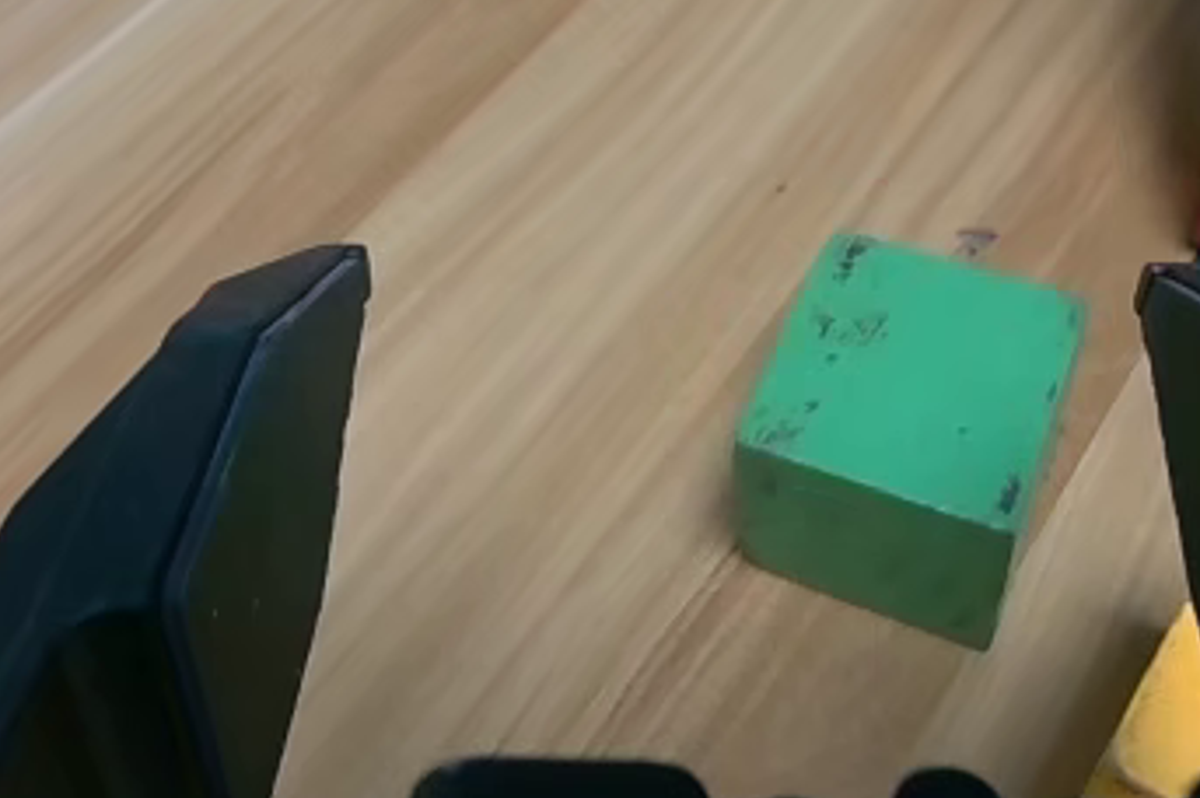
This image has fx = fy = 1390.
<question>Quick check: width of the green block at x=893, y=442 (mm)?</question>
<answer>approx. 40 mm</answer>
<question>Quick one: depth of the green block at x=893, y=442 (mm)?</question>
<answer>approx. 187 mm</answer>
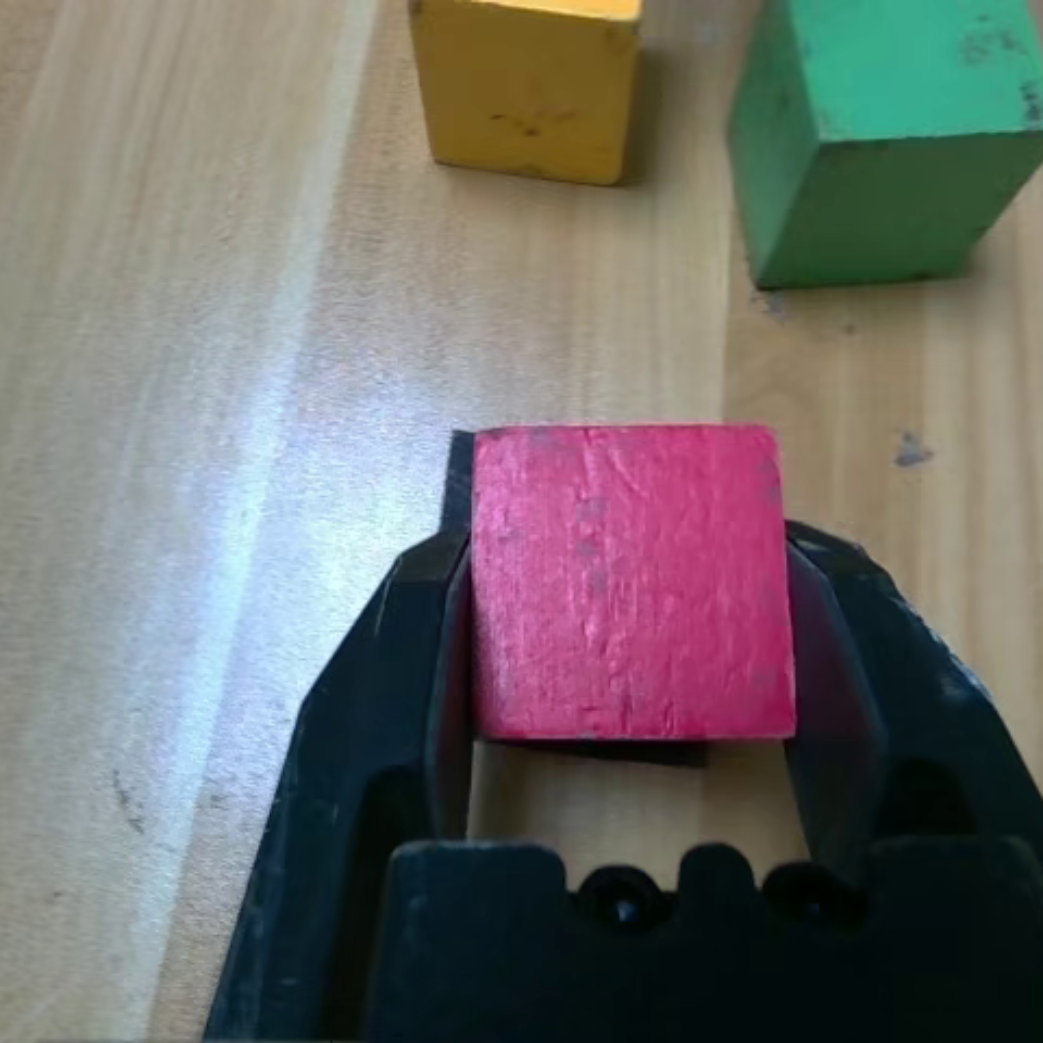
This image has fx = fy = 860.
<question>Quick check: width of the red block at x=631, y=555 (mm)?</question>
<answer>approx. 41 mm</answer>
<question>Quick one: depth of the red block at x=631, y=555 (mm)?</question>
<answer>approx. 113 mm</answer>
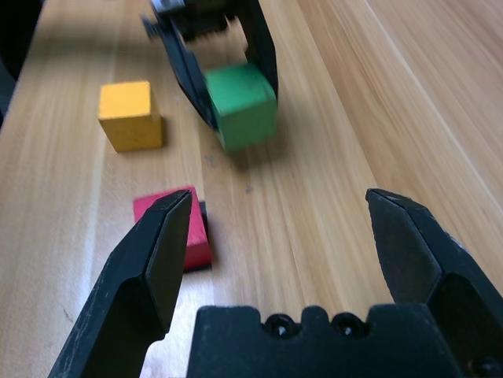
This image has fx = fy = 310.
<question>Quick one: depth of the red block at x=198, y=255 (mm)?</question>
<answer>approx. 198 mm</answer>
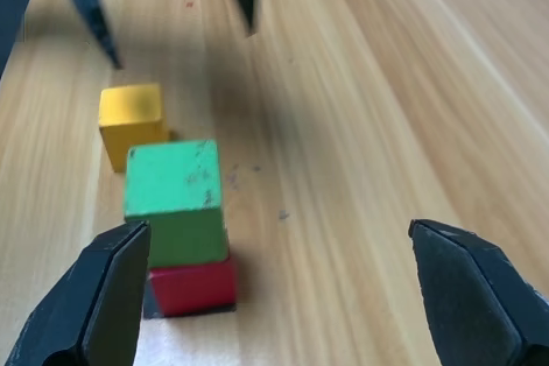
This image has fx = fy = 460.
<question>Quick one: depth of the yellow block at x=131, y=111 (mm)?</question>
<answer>approx. 293 mm</answer>
